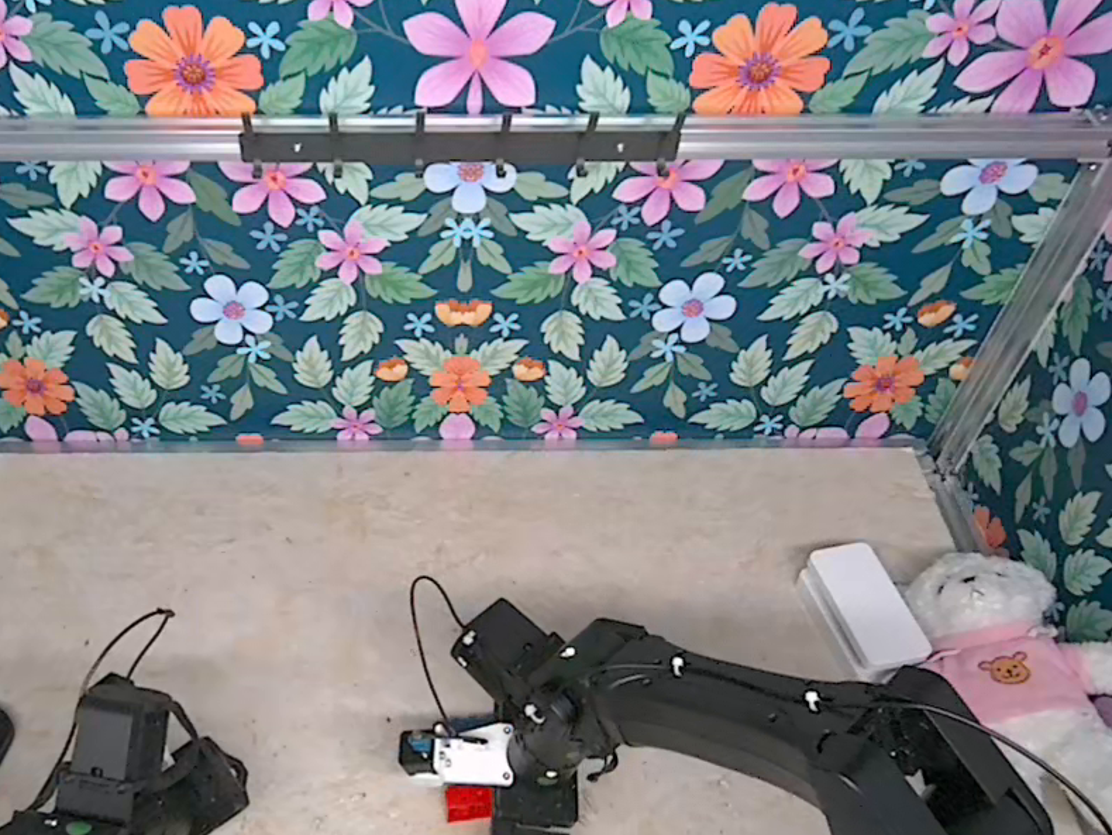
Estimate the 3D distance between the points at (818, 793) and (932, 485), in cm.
81.9
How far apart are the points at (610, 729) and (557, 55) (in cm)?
59.2
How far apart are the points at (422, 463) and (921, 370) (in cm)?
58.2
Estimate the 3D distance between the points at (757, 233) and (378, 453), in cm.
47.5
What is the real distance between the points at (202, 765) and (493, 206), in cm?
60.7
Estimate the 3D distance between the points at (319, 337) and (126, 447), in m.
0.29
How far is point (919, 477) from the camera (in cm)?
121.0
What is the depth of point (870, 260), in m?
1.07
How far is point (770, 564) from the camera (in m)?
1.12
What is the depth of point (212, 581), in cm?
111.1
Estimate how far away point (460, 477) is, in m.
1.20
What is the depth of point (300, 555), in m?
1.13
